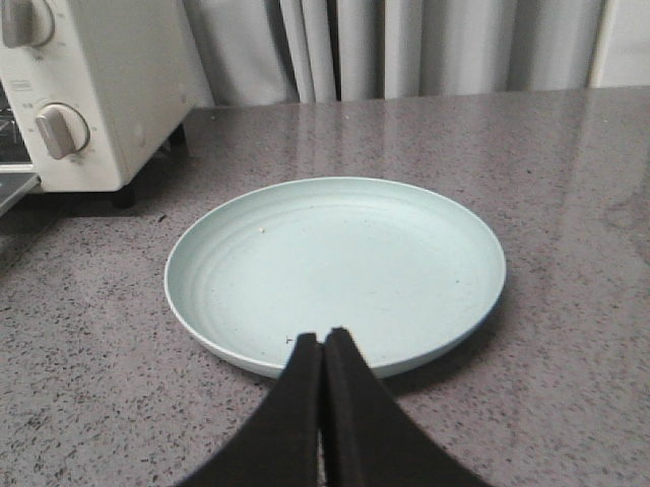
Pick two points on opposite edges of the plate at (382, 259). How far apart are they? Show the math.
Real size ~ 18.9 cm
Edge pixels: (165, 277), (504, 277)
Size in pixels = 504 - 165 = 339 px
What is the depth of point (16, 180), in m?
0.37
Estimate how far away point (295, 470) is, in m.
0.06
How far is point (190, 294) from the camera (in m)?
0.29
